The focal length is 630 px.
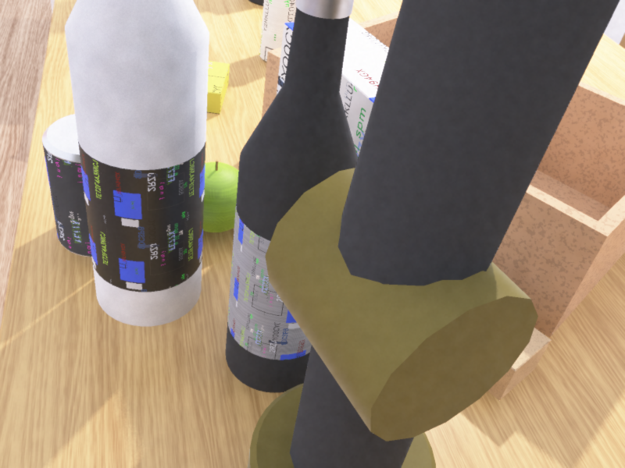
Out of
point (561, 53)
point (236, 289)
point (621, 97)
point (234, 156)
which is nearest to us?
point (561, 53)

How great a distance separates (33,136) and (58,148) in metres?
0.231

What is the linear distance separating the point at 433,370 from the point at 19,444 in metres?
0.302

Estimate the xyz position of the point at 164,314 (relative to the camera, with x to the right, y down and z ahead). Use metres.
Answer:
(-0.120, 0.066, 0.513)

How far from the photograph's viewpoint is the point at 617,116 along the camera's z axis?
69.2 centimetres

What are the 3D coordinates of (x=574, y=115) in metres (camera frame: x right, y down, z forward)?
(0.300, -0.135, 0.724)

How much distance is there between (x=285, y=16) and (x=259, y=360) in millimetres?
560

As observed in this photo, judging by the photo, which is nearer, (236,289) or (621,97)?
(236,289)

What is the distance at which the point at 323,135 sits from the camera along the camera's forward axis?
35.6 centimetres

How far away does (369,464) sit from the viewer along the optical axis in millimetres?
356

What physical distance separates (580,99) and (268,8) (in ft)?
1.385

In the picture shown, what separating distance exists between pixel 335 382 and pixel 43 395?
0.247 meters

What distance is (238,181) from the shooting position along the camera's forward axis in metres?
0.393

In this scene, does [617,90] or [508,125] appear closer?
[508,125]

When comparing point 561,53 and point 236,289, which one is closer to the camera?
point 561,53

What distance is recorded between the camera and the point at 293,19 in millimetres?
870

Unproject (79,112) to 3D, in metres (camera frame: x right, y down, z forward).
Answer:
(-0.150, -0.078, 0.408)

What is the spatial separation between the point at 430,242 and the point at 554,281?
0.331m

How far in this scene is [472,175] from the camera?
0.764ft

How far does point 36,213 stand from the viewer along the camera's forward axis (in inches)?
23.72

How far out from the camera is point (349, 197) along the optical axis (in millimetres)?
284

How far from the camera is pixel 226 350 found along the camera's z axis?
49.8cm

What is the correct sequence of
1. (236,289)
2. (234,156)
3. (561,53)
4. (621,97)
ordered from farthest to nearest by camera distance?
1. (621,97)
2. (234,156)
3. (236,289)
4. (561,53)
